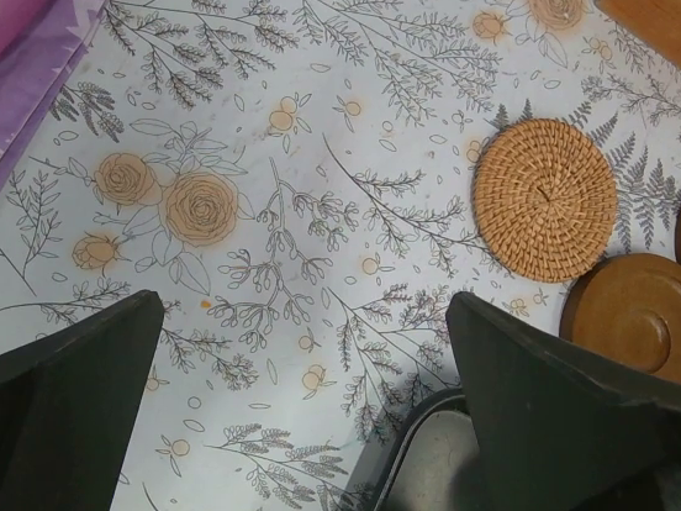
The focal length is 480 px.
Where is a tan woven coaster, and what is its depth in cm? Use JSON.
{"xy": [543, 188], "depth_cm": 28.6}
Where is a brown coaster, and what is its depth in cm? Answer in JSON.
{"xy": [634, 311], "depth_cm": 29.4}
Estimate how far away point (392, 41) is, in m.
0.280
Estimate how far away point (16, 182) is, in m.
0.230
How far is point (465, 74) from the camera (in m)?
0.288
